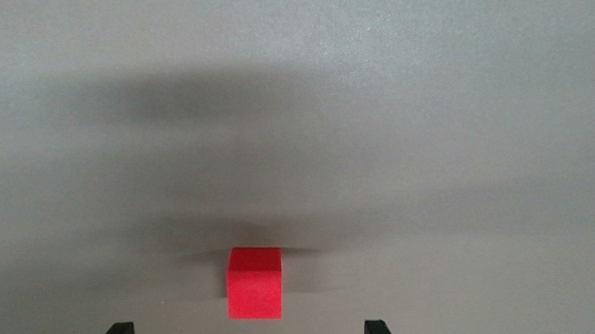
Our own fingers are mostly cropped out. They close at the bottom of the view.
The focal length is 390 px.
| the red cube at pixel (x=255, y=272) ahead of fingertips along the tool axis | 81 millimetres |
